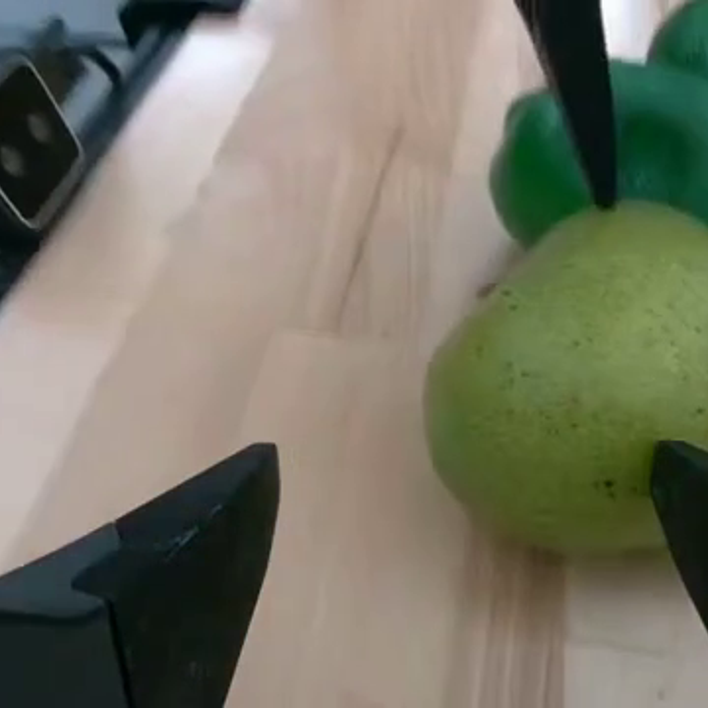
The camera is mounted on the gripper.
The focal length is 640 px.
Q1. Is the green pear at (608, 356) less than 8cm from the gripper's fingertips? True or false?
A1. True.

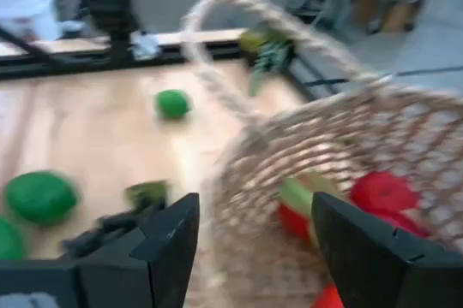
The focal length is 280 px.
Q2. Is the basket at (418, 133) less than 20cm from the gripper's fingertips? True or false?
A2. False.

